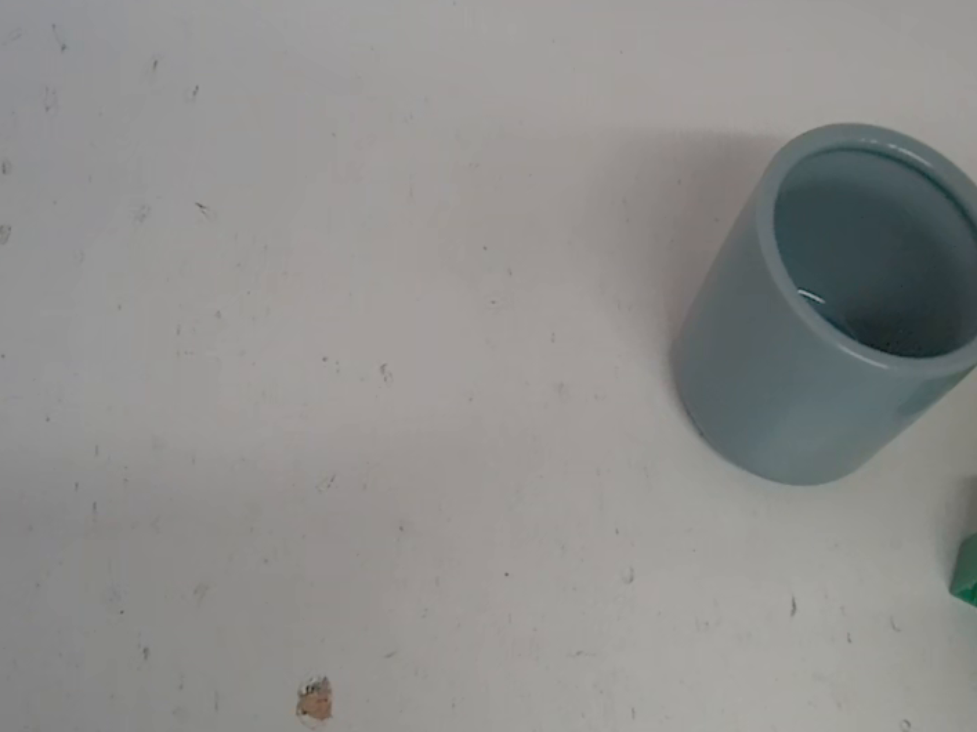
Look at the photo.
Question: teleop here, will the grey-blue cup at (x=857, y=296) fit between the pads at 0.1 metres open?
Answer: Yes

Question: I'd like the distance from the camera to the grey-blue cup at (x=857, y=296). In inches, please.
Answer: That's 11.8 inches.

